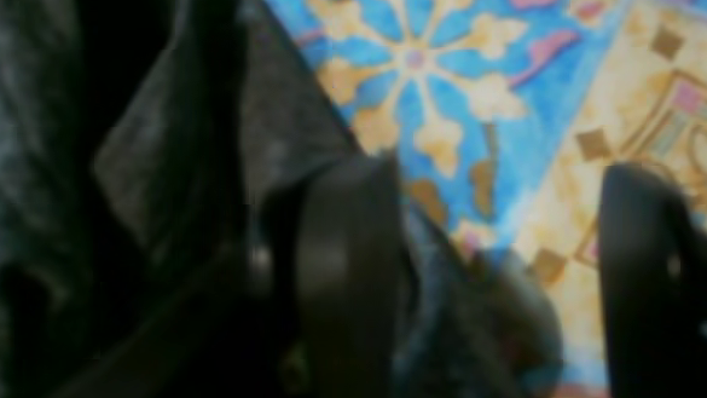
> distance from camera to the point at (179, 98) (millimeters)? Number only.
149
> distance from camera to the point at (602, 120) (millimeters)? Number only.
165
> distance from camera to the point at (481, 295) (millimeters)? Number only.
158
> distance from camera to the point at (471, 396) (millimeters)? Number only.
124
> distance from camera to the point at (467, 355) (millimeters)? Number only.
127
